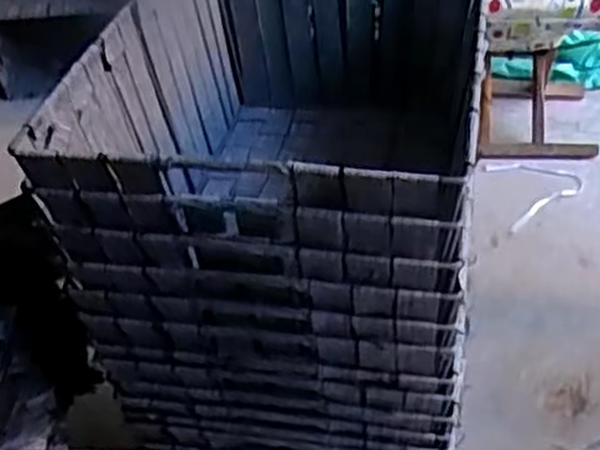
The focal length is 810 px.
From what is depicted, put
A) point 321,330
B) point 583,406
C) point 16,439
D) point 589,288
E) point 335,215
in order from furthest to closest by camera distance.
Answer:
point 589,288 → point 583,406 → point 16,439 → point 321,330 → point 335,215

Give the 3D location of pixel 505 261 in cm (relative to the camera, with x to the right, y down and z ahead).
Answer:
(32.7, 5.8, 129.4)

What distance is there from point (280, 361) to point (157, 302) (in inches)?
3.65

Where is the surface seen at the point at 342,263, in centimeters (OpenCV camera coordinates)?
(2.4, 2.2, 46.9)

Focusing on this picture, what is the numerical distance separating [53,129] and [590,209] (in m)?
1.084

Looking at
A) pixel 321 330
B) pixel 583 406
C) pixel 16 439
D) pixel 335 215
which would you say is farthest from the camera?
pixel 583 406

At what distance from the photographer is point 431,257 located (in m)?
0.455

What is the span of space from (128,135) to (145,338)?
0.150 metres

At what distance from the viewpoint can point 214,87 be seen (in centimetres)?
75.9

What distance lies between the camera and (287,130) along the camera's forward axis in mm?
786

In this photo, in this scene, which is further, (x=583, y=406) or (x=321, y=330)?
(x=583, y=406)

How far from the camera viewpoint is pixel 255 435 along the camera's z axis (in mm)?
625

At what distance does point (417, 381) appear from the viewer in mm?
532

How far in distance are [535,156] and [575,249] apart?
221mm

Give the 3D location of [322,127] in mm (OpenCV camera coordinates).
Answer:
(21, -92, 771)

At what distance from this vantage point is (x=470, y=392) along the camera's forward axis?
1.119m

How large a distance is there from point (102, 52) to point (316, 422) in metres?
0.305

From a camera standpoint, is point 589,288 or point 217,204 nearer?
point 217,204

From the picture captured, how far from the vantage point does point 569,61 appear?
66.18 inches

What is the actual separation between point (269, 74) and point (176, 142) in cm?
17.2

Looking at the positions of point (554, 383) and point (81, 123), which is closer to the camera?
point (81, 123)

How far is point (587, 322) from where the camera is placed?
3.851ft

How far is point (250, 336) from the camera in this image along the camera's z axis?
1.764 ft
